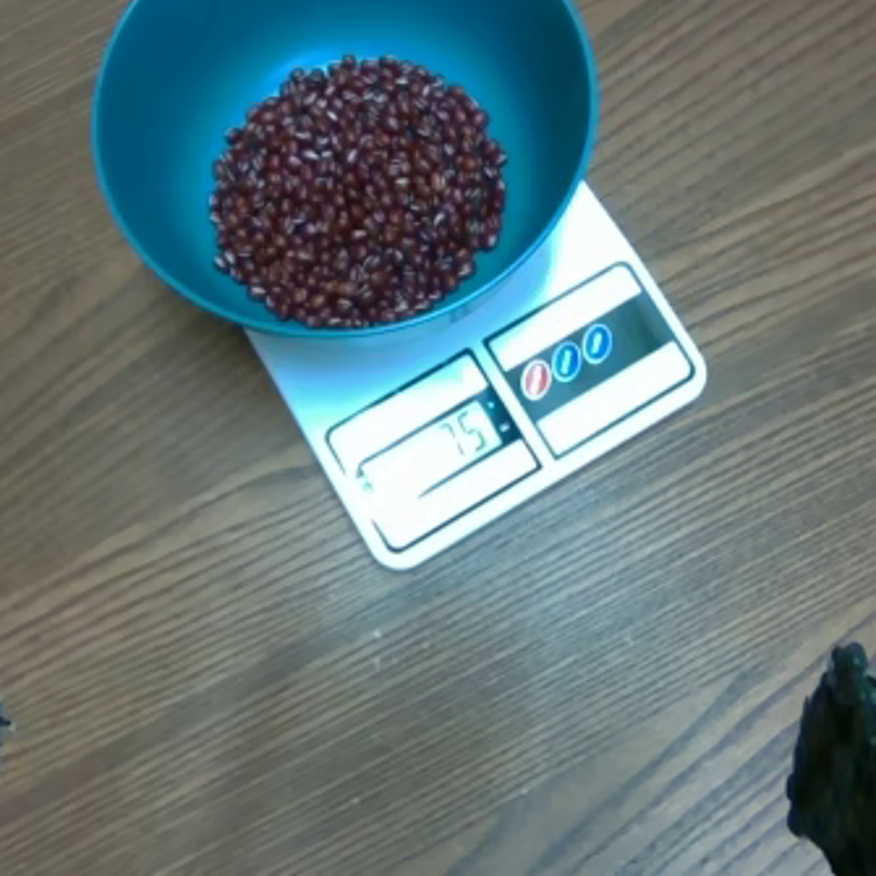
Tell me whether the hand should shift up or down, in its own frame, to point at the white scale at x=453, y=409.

down

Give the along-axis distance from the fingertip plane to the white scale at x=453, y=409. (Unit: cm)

23.1

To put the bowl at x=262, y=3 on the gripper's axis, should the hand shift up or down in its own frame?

up

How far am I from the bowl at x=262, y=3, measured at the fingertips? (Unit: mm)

306

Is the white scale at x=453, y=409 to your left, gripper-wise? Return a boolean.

false

